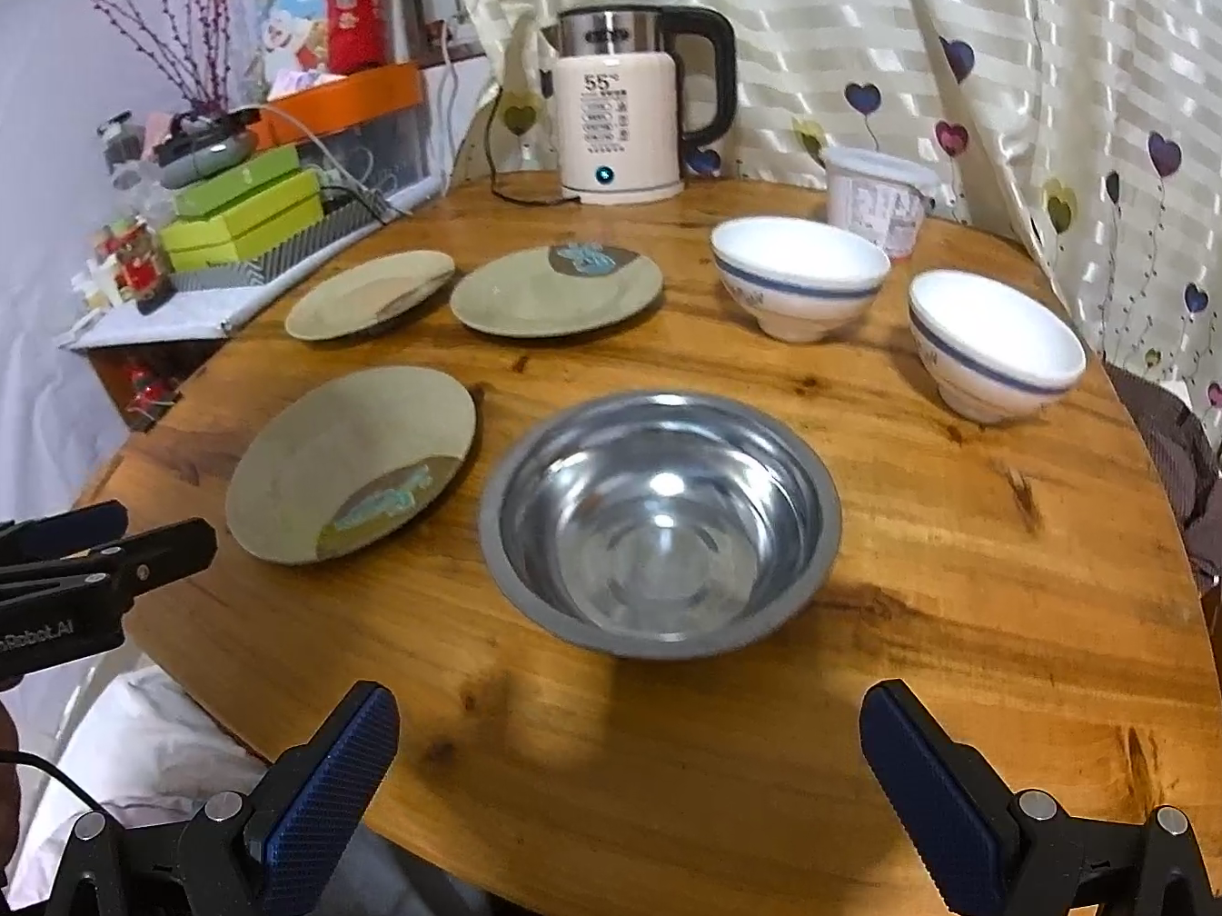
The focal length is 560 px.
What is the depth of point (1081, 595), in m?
0.197
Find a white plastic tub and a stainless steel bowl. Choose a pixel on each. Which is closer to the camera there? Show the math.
White plastic tub: pixel (881, 196), depth ≈ 38.9 cm
Stainless steel bowl: pixel (650, 524), depth ≈ 23.5 cm
Depths: 23.5 < 38.9
Closer: stainless steel bowl
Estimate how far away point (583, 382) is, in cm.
31.4
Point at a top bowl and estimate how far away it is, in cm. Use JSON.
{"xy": [968, 352], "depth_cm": 22.9}
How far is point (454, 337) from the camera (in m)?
0.361
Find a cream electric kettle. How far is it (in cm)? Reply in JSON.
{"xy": [624, 143], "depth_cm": 49.4}
